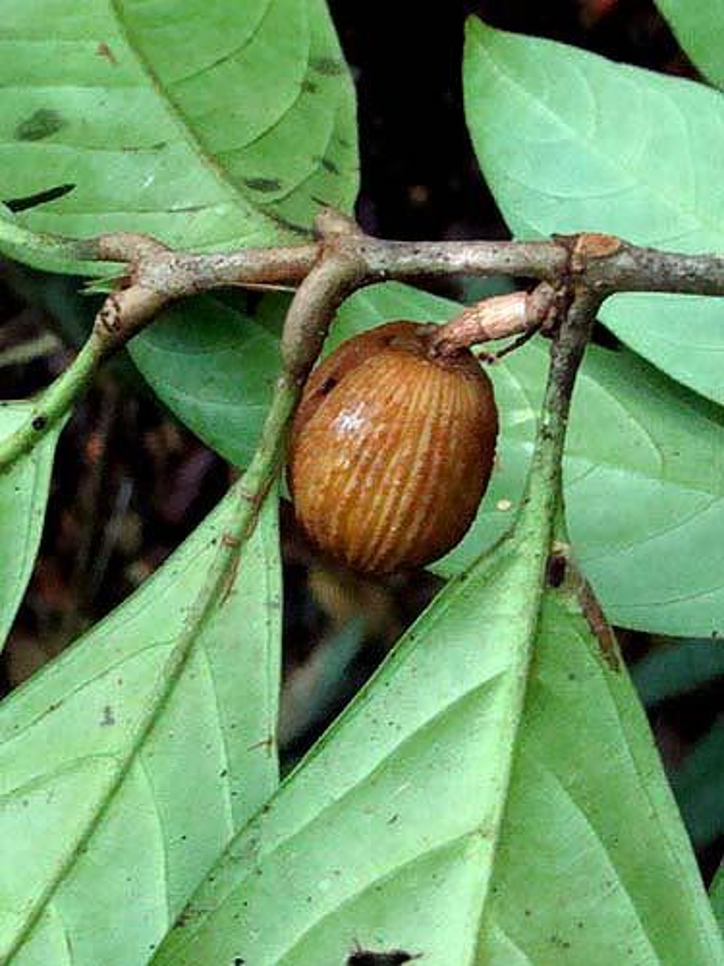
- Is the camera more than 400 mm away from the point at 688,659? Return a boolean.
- False
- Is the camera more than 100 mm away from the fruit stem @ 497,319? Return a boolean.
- True
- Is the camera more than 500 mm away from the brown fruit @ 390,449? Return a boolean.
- False
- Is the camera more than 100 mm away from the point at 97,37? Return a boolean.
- True
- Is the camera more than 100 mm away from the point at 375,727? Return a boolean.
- True
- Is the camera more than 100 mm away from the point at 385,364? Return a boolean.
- True
